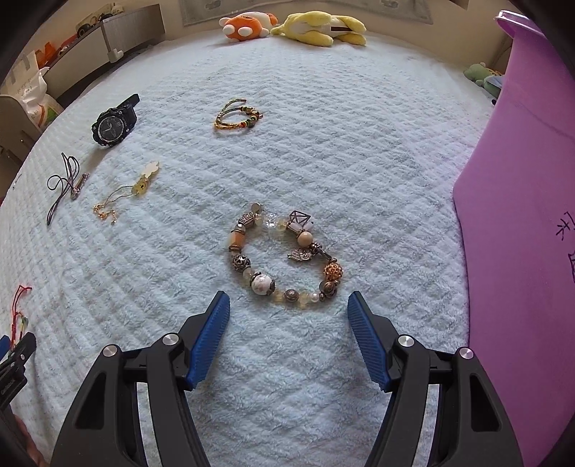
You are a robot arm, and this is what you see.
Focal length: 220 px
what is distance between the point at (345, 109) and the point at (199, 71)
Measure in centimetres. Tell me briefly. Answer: About 28.7 cm apart.
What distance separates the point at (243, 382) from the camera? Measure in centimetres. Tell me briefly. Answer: I'd say 9.9 cm.
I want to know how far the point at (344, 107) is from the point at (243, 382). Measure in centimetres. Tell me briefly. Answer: About 27.4 cm apart.
